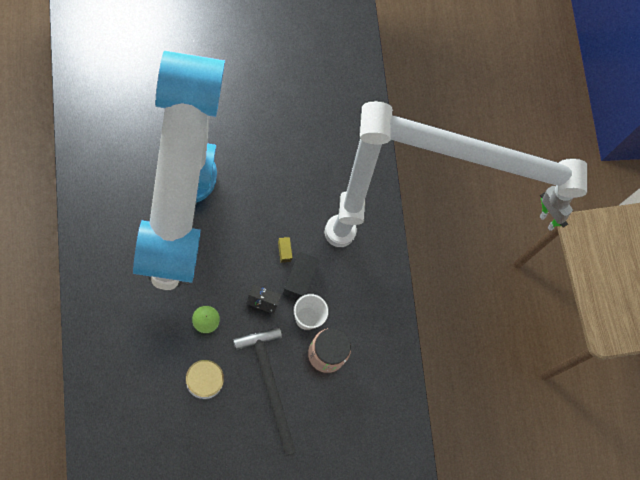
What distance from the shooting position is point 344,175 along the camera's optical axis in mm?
2667

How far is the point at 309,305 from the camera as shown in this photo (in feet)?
8.331

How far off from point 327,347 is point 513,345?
1.244 meters

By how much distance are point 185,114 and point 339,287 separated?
2.416 ft

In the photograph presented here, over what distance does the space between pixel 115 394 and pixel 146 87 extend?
0.760 metres

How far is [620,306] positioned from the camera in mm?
3105

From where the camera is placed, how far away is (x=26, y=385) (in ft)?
10.720

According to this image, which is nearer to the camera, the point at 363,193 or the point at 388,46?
the point at 363,193

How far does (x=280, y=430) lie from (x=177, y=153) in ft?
2.457

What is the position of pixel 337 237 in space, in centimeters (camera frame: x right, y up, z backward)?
(4.2, 0.6, -258.1)

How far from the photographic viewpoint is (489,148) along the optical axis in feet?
6.740

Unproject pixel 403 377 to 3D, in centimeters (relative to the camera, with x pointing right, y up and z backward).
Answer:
(19.6, -32.3, -253.9)

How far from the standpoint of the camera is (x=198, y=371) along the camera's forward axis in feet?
8.018

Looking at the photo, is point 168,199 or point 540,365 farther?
point 540,365

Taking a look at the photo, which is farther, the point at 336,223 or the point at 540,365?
the point at 540,365

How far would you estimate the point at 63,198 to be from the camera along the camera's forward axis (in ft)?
8.380

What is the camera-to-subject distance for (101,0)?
2.716 m
